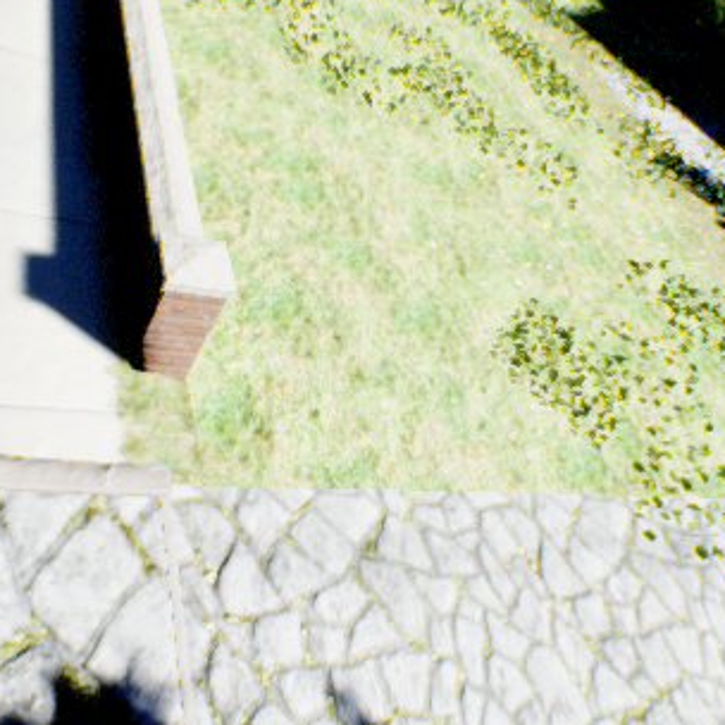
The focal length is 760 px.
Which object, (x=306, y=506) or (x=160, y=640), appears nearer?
(x=160, y=640)

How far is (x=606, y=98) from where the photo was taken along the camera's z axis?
14445mm

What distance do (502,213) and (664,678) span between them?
213 inches

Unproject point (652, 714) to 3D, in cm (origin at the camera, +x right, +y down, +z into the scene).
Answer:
(193, 235, 542)

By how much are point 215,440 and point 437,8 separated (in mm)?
10957

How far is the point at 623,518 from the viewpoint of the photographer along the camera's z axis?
661 cm

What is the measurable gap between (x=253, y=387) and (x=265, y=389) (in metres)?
0.09

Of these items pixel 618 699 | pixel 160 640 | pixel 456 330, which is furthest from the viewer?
pixel 456 330

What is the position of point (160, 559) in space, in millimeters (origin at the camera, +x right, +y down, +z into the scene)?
(-1163, 1114, 4372)

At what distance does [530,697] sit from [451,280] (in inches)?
158

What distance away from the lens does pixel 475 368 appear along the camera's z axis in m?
6.99

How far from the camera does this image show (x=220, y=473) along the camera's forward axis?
16.2ft

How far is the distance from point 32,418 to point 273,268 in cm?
268

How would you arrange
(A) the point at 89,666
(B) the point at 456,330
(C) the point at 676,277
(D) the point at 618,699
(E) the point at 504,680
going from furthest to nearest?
(C) the point at 676,277, (B) the point at 456,330, (D) the point at 618,699, (E) the point at 504,680, (A) the point at 89,666

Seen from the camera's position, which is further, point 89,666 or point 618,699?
point 618,699

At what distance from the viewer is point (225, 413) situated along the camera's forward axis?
208 inches

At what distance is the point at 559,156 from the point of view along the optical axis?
11298 millimetres

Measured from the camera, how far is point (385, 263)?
24.2ft

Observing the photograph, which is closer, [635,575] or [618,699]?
[618,699]

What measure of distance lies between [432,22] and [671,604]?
10.1 metres

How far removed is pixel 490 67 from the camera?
12.6 m

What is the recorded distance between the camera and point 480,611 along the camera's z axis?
526cm

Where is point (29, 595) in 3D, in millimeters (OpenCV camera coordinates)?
(-1701, 1174, 3860)
